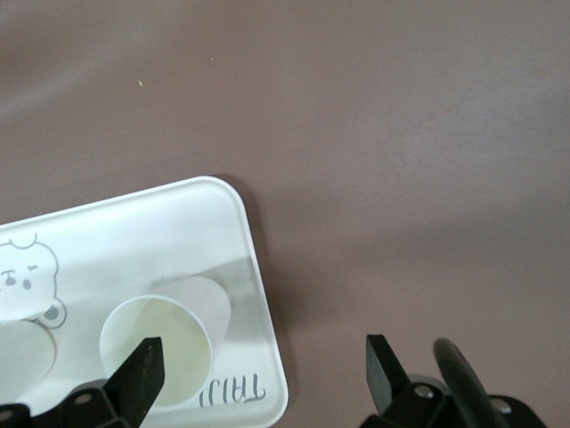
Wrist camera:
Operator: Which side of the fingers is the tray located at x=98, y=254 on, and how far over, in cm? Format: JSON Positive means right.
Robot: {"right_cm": -15.5}
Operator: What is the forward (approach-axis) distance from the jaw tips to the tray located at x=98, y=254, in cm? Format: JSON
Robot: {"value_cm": 14.2}
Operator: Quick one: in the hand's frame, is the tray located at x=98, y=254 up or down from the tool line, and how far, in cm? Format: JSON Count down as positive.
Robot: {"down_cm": -0.9}
